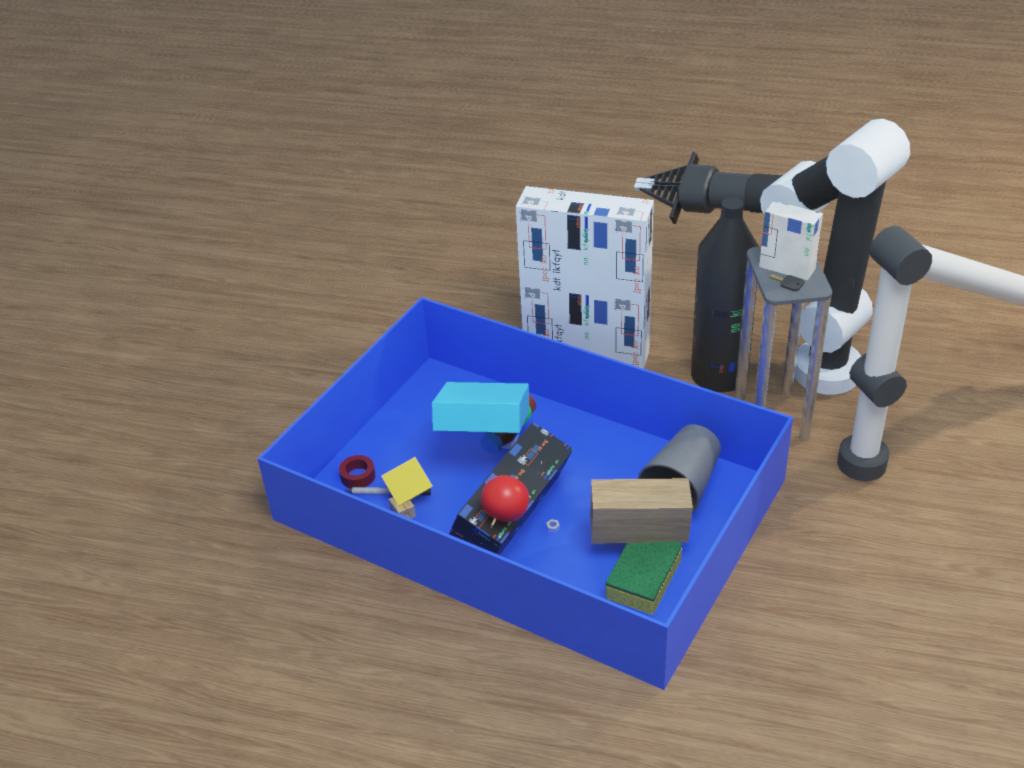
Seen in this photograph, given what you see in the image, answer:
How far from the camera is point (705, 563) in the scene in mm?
1494

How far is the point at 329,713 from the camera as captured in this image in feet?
4.928

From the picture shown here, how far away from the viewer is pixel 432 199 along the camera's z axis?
2356 mm

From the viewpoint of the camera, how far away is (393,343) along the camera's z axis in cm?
188.4

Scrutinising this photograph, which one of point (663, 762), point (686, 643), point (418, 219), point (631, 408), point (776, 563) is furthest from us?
point (418, 219)

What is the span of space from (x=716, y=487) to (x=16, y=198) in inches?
59.55

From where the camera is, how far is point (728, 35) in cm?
281.2

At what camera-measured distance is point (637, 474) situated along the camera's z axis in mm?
1777

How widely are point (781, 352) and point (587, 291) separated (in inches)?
13.33

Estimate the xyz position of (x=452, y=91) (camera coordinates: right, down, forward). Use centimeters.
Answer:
(-12.7, -62.7, 267.6)

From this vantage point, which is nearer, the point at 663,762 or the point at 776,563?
the point at 663,762

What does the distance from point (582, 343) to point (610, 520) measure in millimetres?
410

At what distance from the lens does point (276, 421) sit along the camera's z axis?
1904 millimetres

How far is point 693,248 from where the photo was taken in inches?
86.37

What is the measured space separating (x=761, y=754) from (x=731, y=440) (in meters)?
0.477

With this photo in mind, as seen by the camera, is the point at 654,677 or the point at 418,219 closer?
the point at 654,677

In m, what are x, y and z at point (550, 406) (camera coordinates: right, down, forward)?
(0.058, 0.034, 1.895)

